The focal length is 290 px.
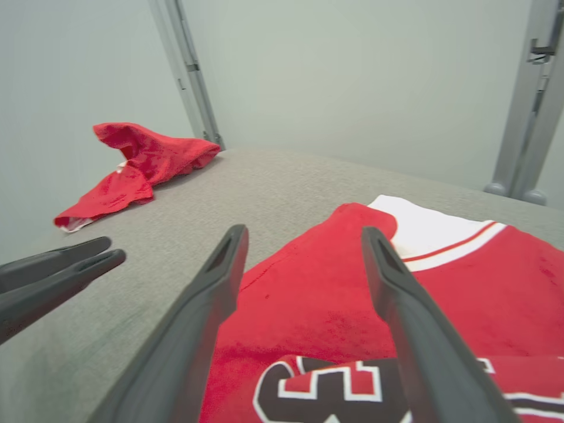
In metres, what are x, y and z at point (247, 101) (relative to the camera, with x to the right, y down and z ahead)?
(-0.114, -0.368, 0.979)

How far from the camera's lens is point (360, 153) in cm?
76.3

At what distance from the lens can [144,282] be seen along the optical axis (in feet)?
0.970

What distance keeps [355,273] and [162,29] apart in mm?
981

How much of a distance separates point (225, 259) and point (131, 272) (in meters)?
0.267

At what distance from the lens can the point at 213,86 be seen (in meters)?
1.063

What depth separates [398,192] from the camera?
1.163 feet

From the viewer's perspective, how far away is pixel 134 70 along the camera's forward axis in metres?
0.873

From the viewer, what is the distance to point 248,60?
88.1cm

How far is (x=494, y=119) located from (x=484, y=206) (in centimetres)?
31.3

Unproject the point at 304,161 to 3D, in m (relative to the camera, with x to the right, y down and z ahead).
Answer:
(0.037, -0.080, 0.468)

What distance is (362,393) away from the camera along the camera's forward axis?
0.137 meters

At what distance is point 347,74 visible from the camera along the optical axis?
68.2 cm

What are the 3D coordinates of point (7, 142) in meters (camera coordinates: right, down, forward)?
(-0.662, -0.166, 0.701)

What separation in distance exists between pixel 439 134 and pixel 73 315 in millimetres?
675

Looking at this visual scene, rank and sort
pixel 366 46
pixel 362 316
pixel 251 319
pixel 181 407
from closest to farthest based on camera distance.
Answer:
pixel 181 407 → pixel 362 316 → pixel 251 319 → pixel 366 46

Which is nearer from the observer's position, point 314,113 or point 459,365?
point 459,365

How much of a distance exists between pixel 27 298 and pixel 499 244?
339 millimetres

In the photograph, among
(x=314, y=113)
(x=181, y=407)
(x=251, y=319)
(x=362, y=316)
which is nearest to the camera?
(x=181, y=407)

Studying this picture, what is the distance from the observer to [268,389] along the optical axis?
0.152 metres

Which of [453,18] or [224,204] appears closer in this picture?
[224,204]

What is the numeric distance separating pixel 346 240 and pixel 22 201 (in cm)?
89.9

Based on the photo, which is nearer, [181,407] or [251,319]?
[181,407]
